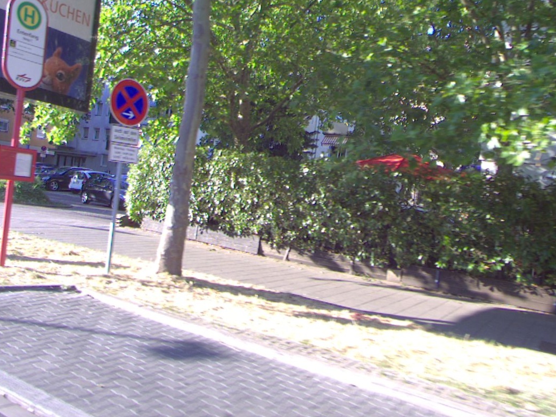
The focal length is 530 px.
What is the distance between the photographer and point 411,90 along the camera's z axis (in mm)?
6783

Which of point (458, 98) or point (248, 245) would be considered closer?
point (458, 98)

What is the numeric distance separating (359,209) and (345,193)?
0.45 m

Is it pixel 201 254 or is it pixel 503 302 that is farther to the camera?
pixel 201 254

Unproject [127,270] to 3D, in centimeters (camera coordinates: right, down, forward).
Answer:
(-217, 86, 769)

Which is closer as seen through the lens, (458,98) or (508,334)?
(458,98)

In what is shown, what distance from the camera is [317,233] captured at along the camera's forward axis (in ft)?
38.3

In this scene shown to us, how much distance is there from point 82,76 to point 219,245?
5.21 metres

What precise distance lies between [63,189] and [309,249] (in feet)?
92.7

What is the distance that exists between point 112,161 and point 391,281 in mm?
51818

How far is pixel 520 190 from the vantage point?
932cm

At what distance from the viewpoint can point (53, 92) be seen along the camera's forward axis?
31.2ft

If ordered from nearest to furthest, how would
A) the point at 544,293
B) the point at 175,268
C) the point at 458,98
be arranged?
the point at 458,98 < the point at 175,268 < the point at 544,293

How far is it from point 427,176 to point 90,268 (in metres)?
6.41

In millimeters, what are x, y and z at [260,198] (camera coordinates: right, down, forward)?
(-394, -214, 12243)

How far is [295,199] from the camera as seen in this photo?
1160 centimetres

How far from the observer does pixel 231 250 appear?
13244 mm

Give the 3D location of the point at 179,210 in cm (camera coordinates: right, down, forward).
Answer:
(-136, 2, 734)

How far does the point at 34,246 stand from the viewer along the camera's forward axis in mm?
9625

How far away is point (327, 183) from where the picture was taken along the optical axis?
11408 mm

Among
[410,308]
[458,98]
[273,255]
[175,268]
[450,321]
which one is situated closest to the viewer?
[458,98]

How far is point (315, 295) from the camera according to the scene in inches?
340

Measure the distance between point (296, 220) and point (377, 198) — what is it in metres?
1.95
